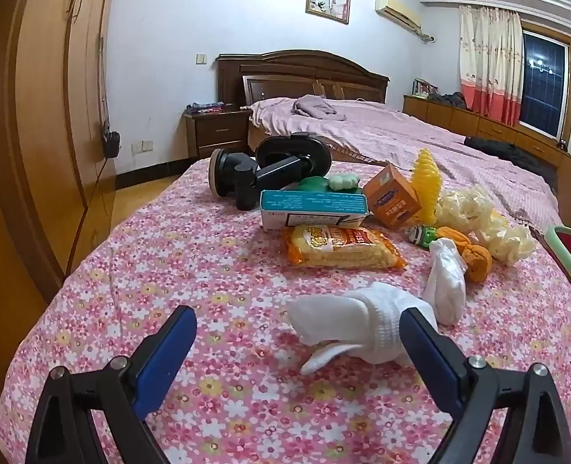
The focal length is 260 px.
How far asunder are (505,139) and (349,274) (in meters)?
3.193

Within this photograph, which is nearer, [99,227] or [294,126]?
[99,227]

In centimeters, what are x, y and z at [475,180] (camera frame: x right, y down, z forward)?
(64.4, -18.2, 68.5)

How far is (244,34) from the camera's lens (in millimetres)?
1675

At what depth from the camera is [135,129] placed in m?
1.631

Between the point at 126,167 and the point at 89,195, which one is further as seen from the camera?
the point at 126,167

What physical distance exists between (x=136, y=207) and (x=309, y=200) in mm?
1668

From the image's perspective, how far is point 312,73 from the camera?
2130 millimetres

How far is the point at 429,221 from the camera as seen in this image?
0.807 feet

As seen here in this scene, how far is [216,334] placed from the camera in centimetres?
14.9

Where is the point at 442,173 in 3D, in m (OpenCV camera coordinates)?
(0.562, -0.215, 0.782)

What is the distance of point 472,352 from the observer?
125mm

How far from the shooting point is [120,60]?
129.1 cm

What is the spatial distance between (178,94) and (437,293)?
212.8 cm

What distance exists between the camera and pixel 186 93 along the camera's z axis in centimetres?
171.3

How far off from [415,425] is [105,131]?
173.5cm

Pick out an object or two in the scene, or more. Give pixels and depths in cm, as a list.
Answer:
- white sock (357, 327): 11.8 cm
- bed (178, 252): 21.8 cm

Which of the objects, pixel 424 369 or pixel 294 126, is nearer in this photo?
pixel 424 369
